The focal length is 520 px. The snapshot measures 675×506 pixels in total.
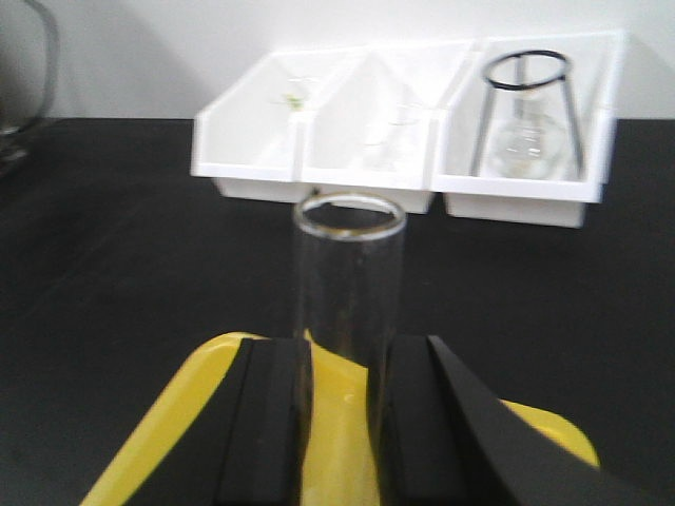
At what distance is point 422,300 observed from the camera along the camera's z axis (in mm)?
496

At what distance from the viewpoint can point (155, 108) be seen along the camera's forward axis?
3.176ft

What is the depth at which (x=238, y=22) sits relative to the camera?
0.773 metres

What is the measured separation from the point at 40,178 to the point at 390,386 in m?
0.976

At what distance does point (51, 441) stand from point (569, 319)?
470 millimetres

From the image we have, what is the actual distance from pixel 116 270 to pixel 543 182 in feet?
1.646

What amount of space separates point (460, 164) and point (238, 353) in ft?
1.621

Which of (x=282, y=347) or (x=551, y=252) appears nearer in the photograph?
(x=282, y=347)

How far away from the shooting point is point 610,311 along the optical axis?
1.442ft

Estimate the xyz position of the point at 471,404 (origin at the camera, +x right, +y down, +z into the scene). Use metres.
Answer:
(0.021, 0.027, 0.084)

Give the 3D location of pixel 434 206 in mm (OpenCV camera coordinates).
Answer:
(109, -35, 597)

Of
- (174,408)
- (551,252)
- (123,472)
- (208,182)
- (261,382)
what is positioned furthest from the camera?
(208,182)

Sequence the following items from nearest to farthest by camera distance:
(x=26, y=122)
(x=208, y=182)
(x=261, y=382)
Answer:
1. (x=261, y=382)
2. (x=208, y=182)
3. (x=26, y=122)

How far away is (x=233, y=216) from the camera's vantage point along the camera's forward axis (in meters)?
0.679

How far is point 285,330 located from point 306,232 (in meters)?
0.423

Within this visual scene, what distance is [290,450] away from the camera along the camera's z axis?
79 mm

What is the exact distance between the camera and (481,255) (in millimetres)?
521

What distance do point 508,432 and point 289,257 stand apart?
0.522 m

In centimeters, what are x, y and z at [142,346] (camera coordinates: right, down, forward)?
(-20.2, 11.3, 54.1)

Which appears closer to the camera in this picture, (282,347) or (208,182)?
(282,347)

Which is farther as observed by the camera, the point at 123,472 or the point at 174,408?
the point at 174,408

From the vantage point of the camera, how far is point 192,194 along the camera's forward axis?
0.747 metres

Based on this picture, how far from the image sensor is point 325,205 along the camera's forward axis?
106 millimetres
